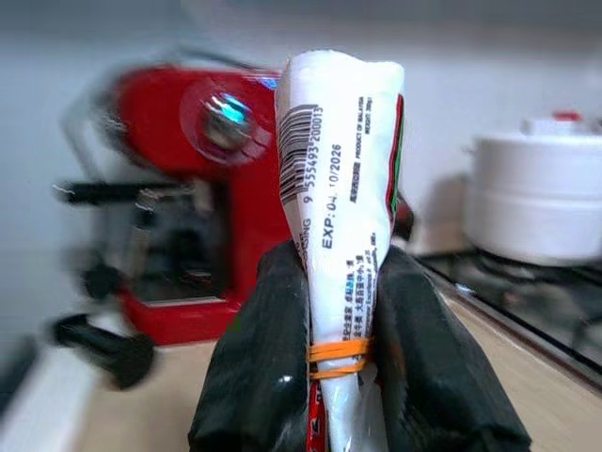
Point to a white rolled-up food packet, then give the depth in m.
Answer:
[340, 217], 0.075 m

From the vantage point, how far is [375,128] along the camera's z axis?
0.270 feet

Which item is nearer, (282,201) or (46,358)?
(282,201)

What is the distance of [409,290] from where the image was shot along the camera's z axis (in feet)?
0.223

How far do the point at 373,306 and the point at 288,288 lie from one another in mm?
17

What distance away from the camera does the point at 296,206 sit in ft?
0.257

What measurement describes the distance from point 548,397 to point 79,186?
0.501 metres

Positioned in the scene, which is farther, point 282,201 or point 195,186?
point 195,186

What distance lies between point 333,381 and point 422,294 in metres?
0.022

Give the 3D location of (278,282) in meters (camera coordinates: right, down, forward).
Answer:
(-0.005, 0.010, 0.069)

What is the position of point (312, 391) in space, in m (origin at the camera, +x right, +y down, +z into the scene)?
(0.001, 0.029, 0.068)

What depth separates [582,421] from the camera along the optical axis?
1.018ft

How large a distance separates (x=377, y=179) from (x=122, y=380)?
1.112ft

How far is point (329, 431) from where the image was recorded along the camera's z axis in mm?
67

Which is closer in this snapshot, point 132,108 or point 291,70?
point 291,70

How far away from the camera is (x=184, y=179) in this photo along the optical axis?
0.377 metres

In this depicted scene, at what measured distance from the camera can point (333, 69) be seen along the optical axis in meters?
0.085

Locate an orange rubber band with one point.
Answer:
[339,356]

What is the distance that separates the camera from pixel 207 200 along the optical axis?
1.397 feet
